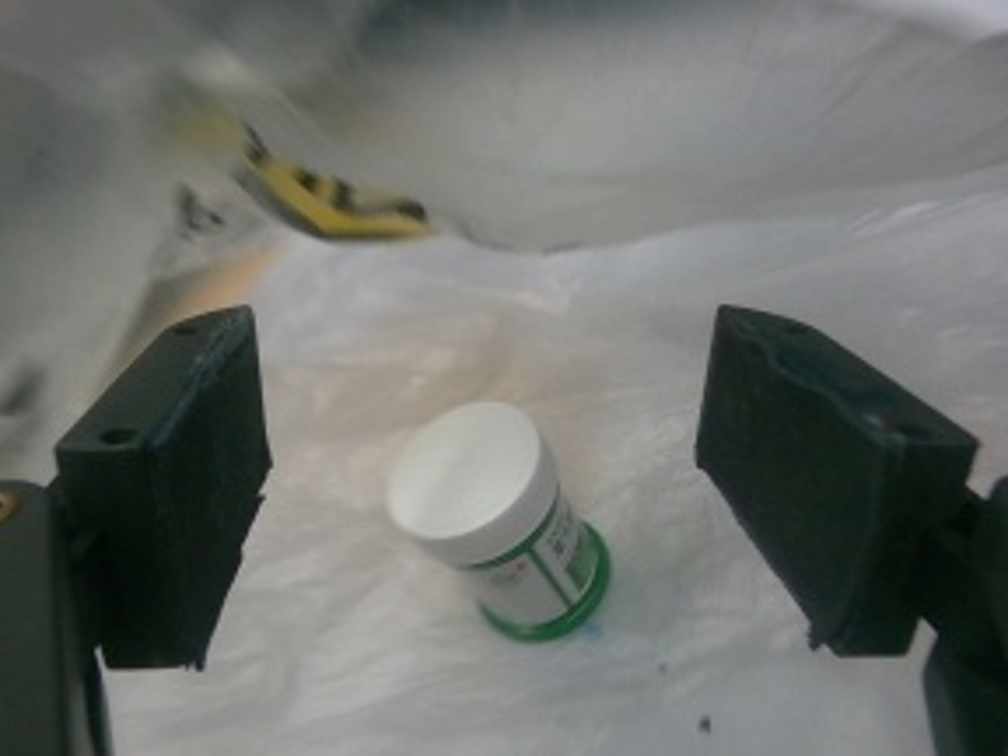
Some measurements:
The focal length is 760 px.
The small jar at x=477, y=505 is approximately 32 millimeters in width.
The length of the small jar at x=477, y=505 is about 65 millimeters.
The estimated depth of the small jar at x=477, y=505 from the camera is 170 millimeters.
